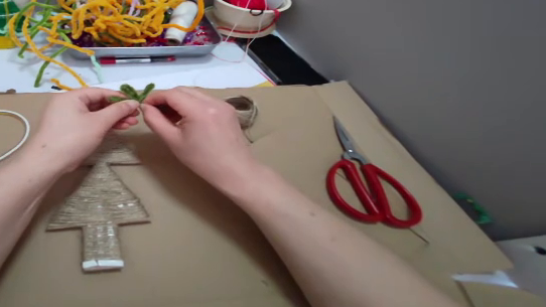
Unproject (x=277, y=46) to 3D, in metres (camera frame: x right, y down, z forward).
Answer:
(0.025, -0.263, 0.629)

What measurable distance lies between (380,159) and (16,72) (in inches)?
19.76

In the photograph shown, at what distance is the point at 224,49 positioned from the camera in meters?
0.534

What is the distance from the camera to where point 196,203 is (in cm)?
36.0

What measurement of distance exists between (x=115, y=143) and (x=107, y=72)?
168mm

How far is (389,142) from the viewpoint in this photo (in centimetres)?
51.3

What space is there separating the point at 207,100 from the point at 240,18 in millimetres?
325

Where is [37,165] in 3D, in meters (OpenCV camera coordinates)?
(-0.169, 0.024, 0.213)

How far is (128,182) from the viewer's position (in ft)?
1.069

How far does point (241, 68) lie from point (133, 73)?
18.0 centimetres

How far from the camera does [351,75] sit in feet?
1.834

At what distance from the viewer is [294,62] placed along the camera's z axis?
60.9 centimetres

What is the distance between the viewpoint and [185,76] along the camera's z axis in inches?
18.30

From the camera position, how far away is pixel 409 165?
50.0 cm

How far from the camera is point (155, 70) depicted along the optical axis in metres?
0.446

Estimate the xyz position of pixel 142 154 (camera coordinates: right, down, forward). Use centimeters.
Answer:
(-13.6, 1.1, 35.5)
